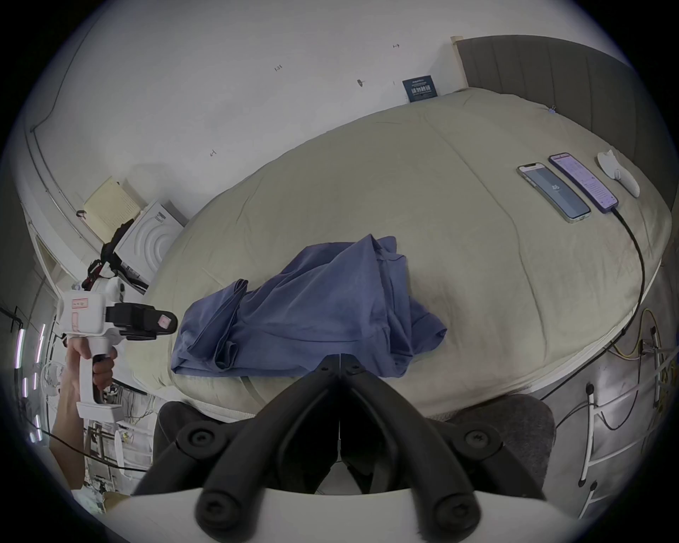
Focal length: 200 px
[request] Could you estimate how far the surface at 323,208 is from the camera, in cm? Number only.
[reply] 38
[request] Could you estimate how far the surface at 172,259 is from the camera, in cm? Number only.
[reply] 80
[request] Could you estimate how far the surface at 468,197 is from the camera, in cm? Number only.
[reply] 25
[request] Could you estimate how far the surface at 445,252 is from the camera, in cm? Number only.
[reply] 22
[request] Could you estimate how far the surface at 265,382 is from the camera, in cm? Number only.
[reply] 22
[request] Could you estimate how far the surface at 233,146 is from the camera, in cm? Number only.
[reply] 98
